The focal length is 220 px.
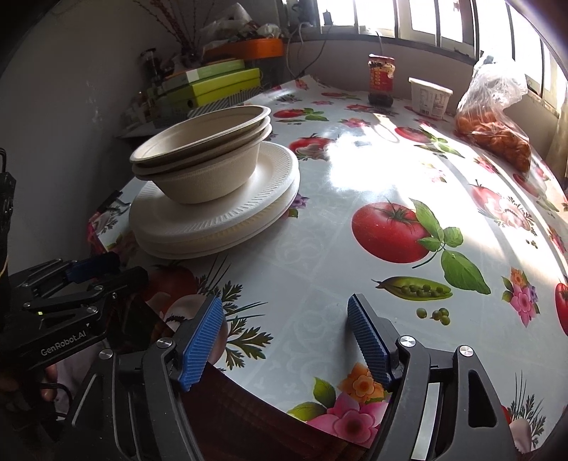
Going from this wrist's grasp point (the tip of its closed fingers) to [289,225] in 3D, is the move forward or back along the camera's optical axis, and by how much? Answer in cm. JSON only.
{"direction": "forward", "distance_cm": 4.5}

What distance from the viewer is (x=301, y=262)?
14.9 centimetres

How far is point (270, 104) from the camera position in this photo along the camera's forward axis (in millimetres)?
458

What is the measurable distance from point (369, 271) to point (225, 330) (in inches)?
3.89

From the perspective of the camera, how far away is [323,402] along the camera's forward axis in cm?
8.6

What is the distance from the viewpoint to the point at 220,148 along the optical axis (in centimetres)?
12.8

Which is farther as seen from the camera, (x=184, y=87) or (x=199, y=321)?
(x=184, y=87)

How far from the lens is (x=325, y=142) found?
27.5 cm

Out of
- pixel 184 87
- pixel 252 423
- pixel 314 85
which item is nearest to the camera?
pixel 252 423

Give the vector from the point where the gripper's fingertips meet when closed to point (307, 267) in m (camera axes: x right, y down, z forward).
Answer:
(0.015, -0.019, 0.016)

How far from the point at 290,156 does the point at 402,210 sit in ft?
0.374

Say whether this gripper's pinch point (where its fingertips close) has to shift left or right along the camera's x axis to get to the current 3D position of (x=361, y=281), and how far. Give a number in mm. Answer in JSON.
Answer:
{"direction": "right", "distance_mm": 49}

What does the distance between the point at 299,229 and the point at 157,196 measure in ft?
0.507

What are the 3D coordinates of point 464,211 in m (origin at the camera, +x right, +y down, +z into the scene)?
(0.182, -0.030, 0.163)

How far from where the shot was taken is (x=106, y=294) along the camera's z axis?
0.106 metres

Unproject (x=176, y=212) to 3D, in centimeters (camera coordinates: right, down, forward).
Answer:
(-9.5, -2.5, 17.7)

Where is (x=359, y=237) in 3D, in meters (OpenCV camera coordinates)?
(0.057, -0.003, 0.158)

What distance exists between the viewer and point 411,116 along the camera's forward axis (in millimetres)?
367

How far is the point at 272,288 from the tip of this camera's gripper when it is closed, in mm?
14

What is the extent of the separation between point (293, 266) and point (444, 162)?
0.857 ft

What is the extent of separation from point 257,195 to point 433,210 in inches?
6.34

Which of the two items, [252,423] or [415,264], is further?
[415,264]

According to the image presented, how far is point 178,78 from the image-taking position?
1.417 feet

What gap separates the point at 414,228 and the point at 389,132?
0.227m

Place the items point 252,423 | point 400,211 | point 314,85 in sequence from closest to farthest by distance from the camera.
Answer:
1. point 252,423
2. point 400,211
3. point 314,85

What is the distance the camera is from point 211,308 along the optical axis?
0.102 metres

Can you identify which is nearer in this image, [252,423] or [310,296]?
[252,423]
